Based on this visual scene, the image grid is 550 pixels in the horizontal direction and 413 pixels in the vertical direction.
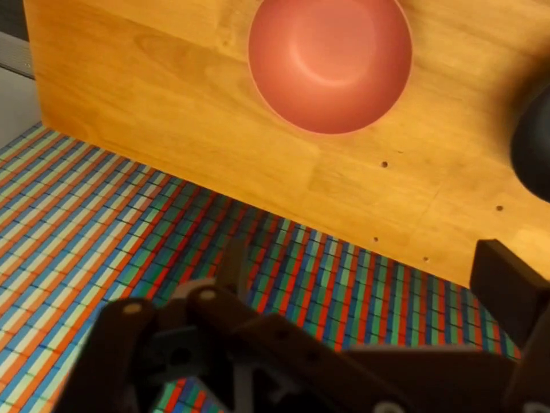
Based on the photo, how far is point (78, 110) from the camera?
2.174 feet

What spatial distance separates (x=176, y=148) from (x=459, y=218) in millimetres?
428

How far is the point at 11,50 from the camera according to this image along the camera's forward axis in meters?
1.24

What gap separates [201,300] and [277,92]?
44.4 centimetres

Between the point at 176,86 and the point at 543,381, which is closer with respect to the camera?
the point at 543,381

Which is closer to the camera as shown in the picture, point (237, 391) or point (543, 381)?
point (543, 381)

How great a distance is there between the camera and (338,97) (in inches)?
20.72

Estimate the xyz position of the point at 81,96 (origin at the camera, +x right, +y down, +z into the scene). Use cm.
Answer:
(-29.4, -16.7, 64.3)

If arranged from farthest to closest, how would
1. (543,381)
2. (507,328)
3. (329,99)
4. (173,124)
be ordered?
(173,124) → (329,99) → (507,328) → (543,381)

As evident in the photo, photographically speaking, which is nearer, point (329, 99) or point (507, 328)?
point (507, 328)

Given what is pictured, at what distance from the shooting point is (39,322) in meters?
0.64

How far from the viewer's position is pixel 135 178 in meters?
0.89

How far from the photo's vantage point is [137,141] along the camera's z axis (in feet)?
2.18

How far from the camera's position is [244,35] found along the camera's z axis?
0.52m

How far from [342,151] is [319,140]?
1.40 inches

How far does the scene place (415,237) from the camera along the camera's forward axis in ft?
2.04

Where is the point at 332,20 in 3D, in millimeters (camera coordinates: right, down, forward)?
(65, -211, 478)

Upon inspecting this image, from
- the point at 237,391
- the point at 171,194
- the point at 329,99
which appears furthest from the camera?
the point at 171,194

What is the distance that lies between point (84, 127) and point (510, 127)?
0.61 metres

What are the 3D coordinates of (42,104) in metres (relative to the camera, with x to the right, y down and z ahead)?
(-0.371, -0.162, 0.677)

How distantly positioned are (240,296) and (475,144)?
47.8 centimetres

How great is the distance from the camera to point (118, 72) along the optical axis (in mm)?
599

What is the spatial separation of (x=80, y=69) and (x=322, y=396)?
0.66m
